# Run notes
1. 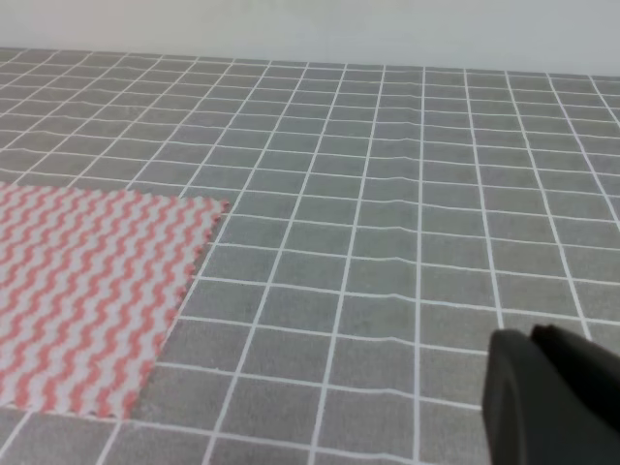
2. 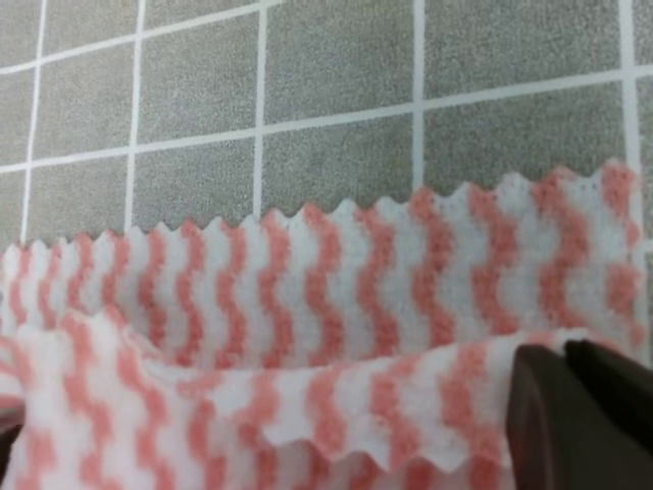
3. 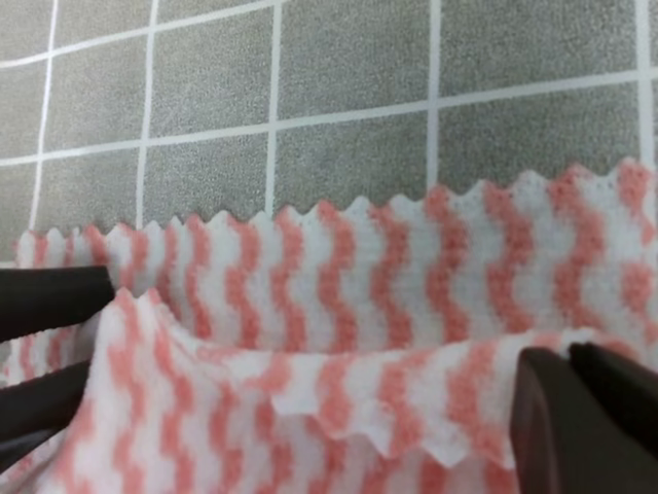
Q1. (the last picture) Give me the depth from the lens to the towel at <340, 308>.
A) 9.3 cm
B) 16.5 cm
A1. B) 16.5 cm

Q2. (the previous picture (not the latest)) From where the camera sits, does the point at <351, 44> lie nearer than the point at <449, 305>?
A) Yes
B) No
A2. B) No

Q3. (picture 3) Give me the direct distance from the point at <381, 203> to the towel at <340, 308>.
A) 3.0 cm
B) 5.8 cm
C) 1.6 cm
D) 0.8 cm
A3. A) 3.0 cm

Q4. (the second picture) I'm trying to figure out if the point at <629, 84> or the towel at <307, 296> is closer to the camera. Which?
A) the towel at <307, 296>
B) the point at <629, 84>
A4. B) the point at <629, 84>

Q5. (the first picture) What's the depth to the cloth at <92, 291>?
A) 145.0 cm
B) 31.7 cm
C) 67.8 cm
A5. B) 31.7 cm

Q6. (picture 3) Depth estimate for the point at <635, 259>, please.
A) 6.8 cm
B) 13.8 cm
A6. B) 13.8 cm

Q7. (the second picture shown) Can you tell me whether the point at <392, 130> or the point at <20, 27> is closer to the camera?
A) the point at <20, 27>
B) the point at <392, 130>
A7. B) the point at <392, 130>

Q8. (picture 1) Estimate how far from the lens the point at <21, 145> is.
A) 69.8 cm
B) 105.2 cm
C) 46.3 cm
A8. C) 46.3 cm

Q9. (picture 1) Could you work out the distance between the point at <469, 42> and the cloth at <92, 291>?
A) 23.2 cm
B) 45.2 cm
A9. B) 45.2 cm

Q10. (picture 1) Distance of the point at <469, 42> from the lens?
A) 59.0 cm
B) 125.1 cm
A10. A) 59.0 cm

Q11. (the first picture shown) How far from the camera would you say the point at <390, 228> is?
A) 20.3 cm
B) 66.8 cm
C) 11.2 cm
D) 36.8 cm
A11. D) 36.8 cm

